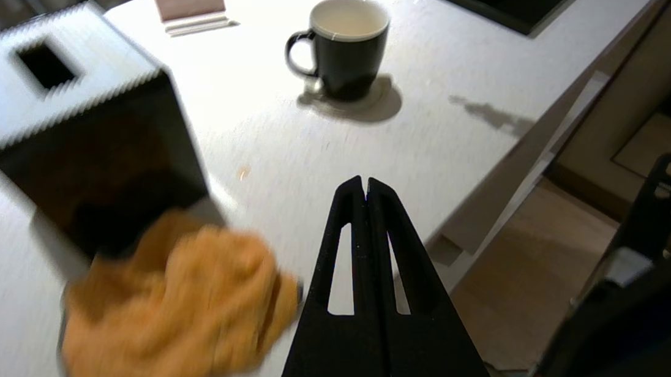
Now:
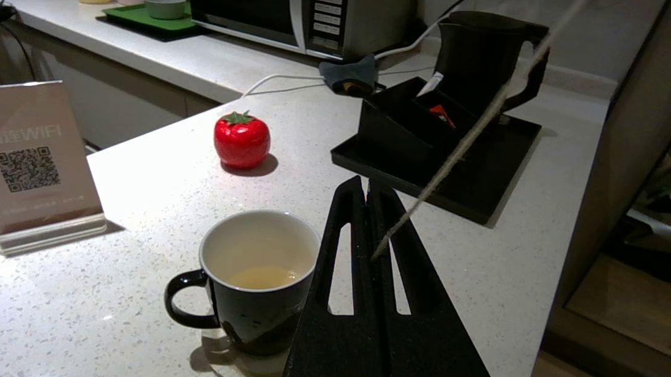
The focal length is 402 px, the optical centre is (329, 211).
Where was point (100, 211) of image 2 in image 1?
[223, 9]
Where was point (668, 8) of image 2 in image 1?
out of view
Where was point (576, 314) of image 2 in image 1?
[624, 168]
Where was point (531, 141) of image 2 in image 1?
out of view
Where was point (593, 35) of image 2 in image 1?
out of view
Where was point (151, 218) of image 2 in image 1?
[261, 18]
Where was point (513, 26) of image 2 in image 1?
out of view
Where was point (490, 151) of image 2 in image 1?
out of view
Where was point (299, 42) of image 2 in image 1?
out of view
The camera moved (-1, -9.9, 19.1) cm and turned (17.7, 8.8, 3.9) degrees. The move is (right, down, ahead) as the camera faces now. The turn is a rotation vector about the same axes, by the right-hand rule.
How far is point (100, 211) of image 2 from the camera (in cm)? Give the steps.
Same point in image 1: (223, 9)
Lens distortion: small
Corrected for the turn = (223, 9) rotated by (-17.7, -8.8, -3.9) degrees = (158, 150)
Shift in y = 150 − 211 = -61 px
Pixels from centre = 150 − 211 = -61 px
Depth = (focal length × move down − pixels from centre × move ahead) ÷ shift = (402 × (-9.9) − (-61) × 19.1) ÷ (-61) = (-3979.8 − (-1165.1)) ÷ (-61) = -2814.7 ÷ (-61) = 46.1 cm
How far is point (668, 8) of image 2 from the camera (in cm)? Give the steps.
Same point in image 1: out of view, so can't triangulate
Estimated depth ≈ 81.4 cm
